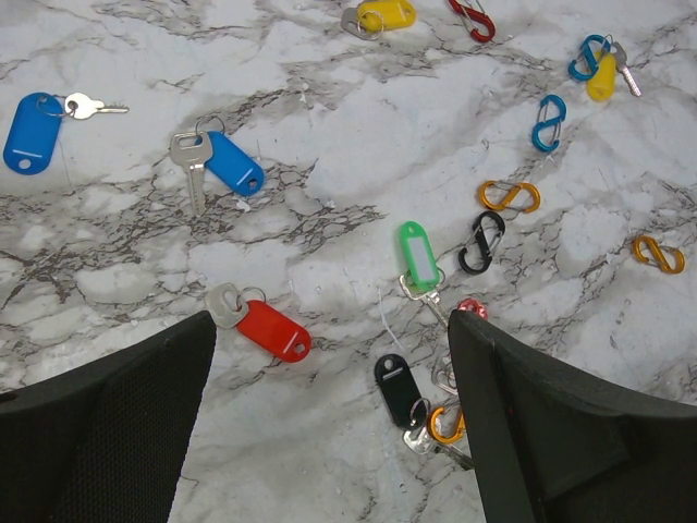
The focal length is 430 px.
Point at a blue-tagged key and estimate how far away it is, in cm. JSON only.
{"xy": [33, 136], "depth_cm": 23.6}
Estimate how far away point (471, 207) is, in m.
0.307
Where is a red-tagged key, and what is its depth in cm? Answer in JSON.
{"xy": [265, 326], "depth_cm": 24.7}
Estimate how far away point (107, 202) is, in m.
0.243
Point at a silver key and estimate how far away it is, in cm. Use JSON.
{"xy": [192, 157], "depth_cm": 25.8}
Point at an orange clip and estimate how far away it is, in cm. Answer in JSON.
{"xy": [657, 250], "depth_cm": 34.2}
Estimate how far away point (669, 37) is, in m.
0.399
